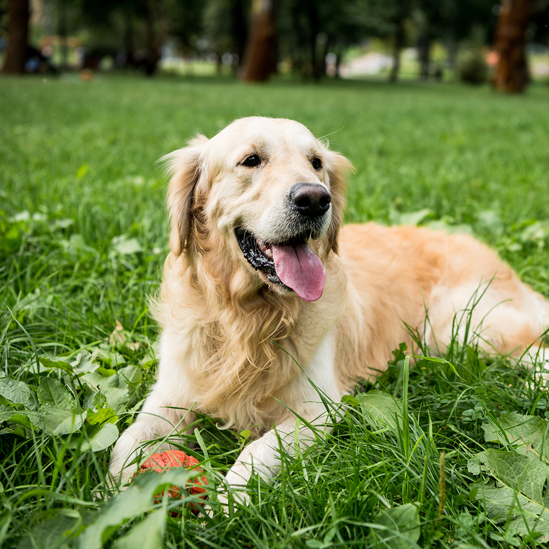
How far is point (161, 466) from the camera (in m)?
0.642
